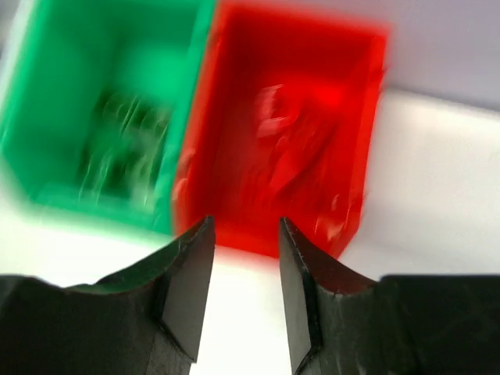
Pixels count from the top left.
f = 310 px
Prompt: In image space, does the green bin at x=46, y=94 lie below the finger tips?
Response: No.

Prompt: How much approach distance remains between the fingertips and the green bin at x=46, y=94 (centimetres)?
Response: Still 10.5 cm.

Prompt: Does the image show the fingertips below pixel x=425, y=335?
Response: No.

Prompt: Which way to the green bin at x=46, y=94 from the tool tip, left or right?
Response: Easy: left.

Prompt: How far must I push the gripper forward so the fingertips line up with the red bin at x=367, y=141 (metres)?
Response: Roughly 0.073 m ahead of the tips.

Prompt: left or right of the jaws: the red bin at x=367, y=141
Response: Confirmed: right.

